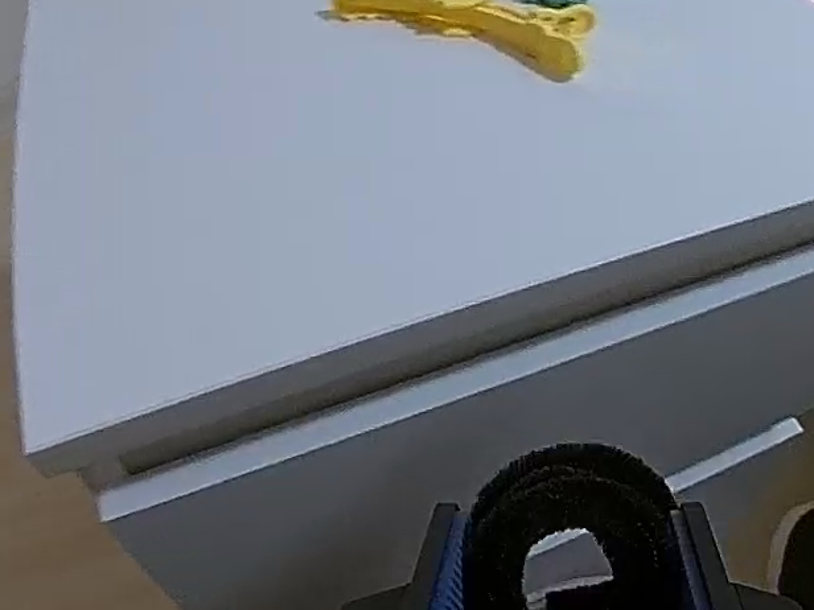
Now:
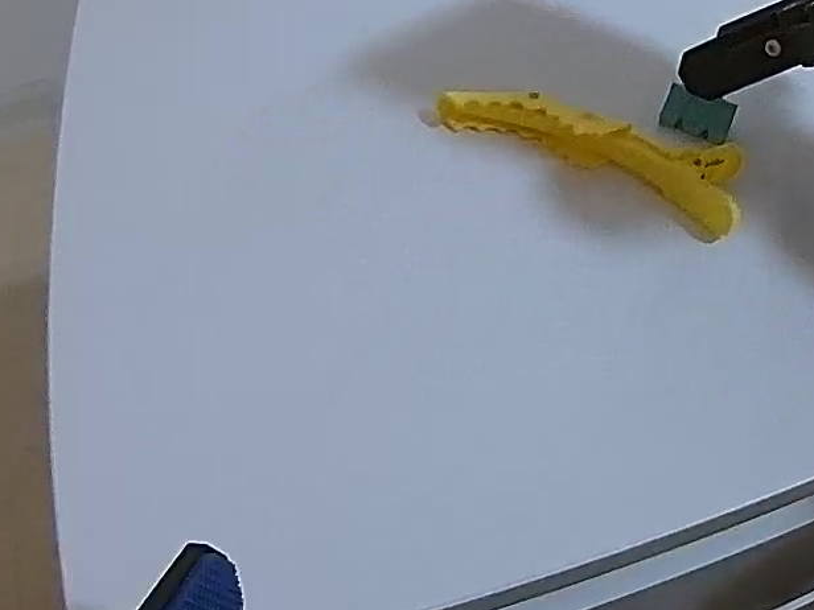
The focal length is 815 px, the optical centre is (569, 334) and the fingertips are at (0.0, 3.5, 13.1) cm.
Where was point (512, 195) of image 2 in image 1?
[397, 66]
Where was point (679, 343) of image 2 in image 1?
[534, 156]
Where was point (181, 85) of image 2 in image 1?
[125, 15]
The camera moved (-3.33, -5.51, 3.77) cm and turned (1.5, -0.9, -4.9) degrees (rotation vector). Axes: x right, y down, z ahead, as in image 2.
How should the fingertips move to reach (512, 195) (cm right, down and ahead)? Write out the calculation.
In image 1: (397, 66)
Lens distortion: too large to triangulate
Estimated depth: about 25.0 cm
Right of the camera = (x - centre x) * depth / focal length = (512 - 569) * 25.0 / 815 = -1.7 cm
Down from the camera = (y - centre y) * depth / focal length = (195 - 334) * 25.0 / 815 = -4.3 cm
From the fingertips = (right, down, depth) - fingertips = (-1.7, -4.3, 25.0) - (0.0, 3.5, 13.1) = (-1.7, -7.8, 11.9) cm
Is that point where the fingertips would close? no
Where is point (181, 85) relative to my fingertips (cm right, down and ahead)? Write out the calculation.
In image 1: (125, 15)
Lens distortion: too large to triangulate
Estimated depth: about 26.3 cm
Right of the camera: about -14.1 cm
Down from the camera: about -9.1 cm
From the fingertips = (right, down, depth) - fingertips = (-14.1, -9.1, 26.3) - (0.0, 3.5, 13.1) = (-14.1, -12.6, 13.2) cm
Is that point where the fingertips would close? no
